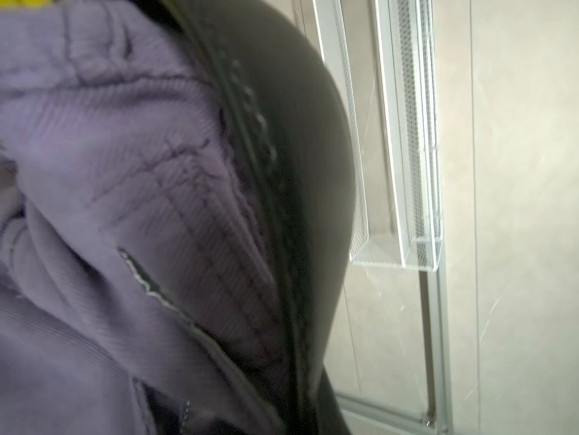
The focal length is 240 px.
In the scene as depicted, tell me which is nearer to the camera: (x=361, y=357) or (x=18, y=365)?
(x=18, y=365)

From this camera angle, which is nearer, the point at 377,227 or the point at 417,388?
the point at 377,227

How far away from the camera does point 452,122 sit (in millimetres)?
375

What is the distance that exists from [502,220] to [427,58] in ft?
0.837

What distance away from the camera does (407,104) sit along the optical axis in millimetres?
374

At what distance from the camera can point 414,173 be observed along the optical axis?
39.1cm

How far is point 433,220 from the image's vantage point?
39.1 centimetres

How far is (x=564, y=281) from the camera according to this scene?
0.349m

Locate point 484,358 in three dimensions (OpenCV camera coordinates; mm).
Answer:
(355, 239, 435)

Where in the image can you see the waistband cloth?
(90, 188)

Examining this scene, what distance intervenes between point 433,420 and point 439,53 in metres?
0.668

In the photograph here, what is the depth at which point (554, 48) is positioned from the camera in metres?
0.299

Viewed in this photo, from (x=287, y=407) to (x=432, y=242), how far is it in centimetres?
40.2

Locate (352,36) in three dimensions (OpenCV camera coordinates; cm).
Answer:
(10.7, -28.7, 41.4)

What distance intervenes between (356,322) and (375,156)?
36.7cm

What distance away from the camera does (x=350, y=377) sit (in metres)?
0.645

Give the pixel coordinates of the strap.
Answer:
(309, 151)

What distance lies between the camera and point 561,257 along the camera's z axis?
0.344 meters

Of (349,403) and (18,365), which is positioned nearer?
(18,365)
